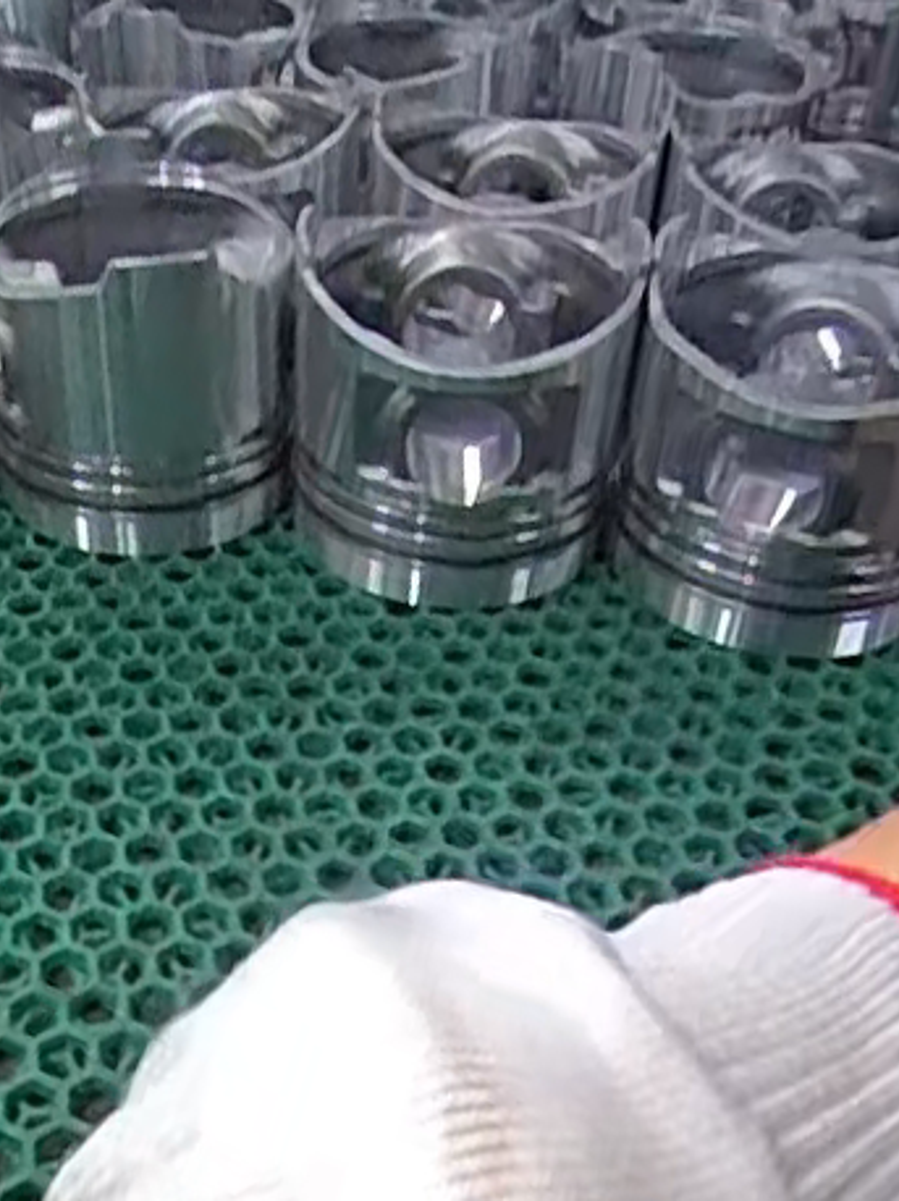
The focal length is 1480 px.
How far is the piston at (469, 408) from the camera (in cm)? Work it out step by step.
Edge pixels: (469, 219), (469, 607)
Actual span ≈ 10.9 cm
Span in the image = 607 − 219 = 388 px
Distance = focal length × actual span / span in the image = 1480 × 10.9 / 388 = 41.6 cm
